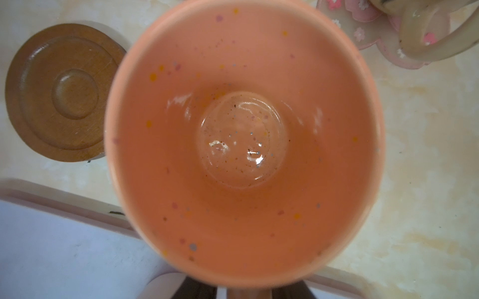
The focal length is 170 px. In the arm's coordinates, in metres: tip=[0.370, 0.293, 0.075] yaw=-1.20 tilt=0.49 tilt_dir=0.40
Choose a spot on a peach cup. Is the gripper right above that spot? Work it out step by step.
Peach cup: pixel (244, 140)
Going straight down, the gripper lands at: (240, 203)
Gap right in the image ≈ 0.002 m
Gap up in the image ≈ 0.053 m
Image right, in the arm's axes = (cos(yaw), sin(yaw)) = (cos(-1.20), sin(-1.20)) = (0.362, -0.932)
Image up, in the arm's axes = (-sin(yaw), cos(yaw)) = (0.932, 0.362)
Move = gap right × image right + gap up × image up = 0.002 × (0.362, -0.932) + 0.053 × (0.932, 0.362) = (0.050, 0.017) m
New position = tip + move = (0.370, 0.293) + (0.050, 0.017) = (0.420, 0.310) m
Length of the move = √(0.050² + 0.017²) = 0.053 m
Lined up (within 0.02 m)? 0.053 ≥ 0.02, so no
